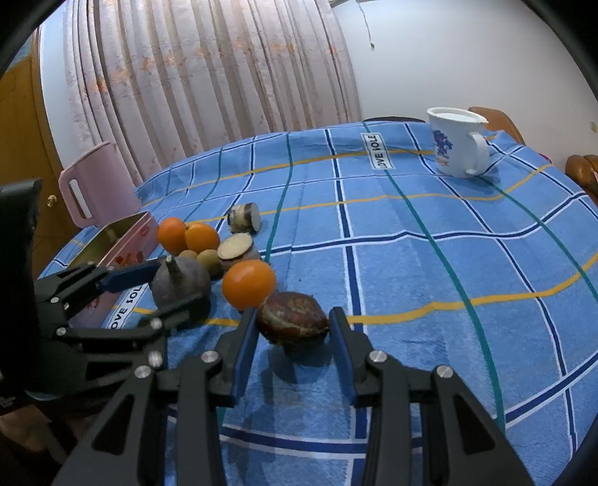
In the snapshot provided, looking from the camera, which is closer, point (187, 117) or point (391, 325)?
point (391, 325)

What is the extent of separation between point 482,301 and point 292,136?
0.404 metres

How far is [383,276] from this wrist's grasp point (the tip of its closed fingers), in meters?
0.073

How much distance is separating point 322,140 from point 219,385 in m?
0.407

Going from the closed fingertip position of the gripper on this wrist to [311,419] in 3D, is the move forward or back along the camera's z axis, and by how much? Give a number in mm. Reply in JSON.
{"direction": "back", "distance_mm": 35}

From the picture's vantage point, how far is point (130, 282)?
0.492 ft

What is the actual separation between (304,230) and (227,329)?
0.124 metres

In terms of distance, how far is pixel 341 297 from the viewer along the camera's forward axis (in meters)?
0.152

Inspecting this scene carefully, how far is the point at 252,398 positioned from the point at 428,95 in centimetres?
265.9

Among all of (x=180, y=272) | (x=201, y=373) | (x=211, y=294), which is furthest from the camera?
(x=211, y=294)

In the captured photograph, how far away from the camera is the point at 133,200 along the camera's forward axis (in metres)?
0.477

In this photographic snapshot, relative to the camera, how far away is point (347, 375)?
2.85 inches

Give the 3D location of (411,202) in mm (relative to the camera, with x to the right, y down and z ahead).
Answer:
(133, -59, 226)

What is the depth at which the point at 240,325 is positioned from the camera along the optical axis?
98 millimetres

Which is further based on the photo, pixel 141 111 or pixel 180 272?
pixel 141 111

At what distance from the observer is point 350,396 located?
6.7 centimetres

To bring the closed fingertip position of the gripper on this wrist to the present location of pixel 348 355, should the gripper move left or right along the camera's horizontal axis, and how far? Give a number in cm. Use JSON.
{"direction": "right", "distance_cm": 2.0}

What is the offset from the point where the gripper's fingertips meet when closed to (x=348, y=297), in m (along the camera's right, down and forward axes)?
(0.038, -0.009, 0.021)

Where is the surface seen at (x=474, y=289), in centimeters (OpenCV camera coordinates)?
(12.6, 2.3, 11.9)

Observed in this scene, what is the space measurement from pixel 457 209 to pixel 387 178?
0.117m

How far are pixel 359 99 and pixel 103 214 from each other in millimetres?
2618

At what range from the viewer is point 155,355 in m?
0.087

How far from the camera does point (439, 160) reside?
10.92 inches

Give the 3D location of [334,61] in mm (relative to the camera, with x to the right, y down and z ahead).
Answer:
(424, -1925, 1626)

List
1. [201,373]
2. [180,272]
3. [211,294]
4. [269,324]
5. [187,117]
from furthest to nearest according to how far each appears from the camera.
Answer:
[187,117], [211,294], [180,272], [269,324], [201,373]

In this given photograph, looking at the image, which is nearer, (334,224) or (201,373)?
(201,373)

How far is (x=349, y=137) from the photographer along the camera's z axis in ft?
1.179
